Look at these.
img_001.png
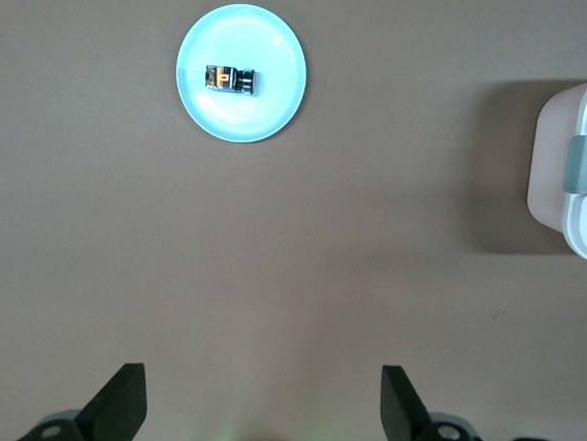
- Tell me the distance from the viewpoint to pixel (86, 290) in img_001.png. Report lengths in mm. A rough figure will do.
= 659
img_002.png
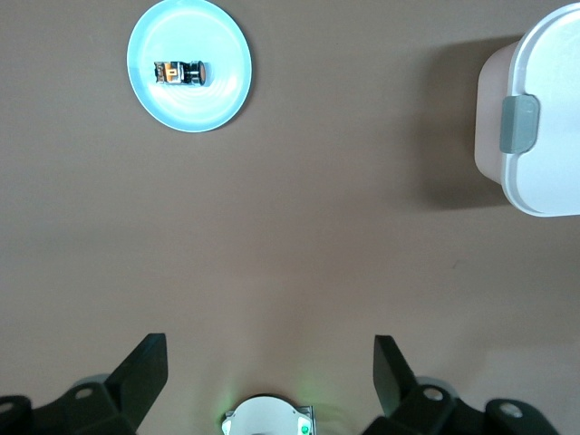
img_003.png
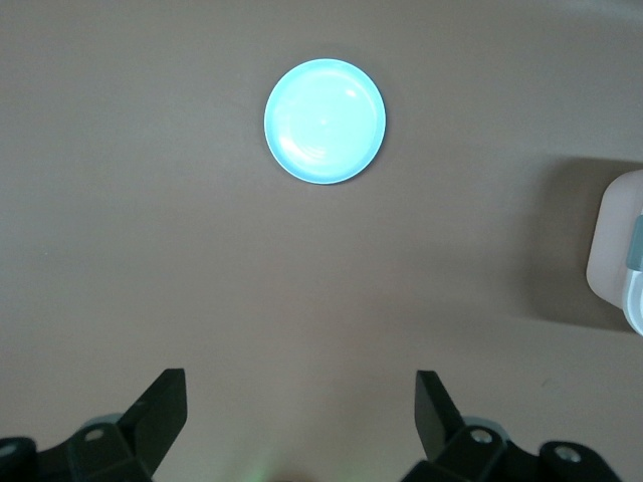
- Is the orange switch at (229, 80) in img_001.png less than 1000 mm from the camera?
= Yes
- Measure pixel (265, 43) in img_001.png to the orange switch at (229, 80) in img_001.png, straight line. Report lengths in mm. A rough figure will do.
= 76
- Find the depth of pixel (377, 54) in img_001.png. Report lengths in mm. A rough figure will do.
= 578
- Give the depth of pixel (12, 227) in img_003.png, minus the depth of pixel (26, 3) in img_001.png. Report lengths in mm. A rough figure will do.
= 106
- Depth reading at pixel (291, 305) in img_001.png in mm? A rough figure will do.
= 653
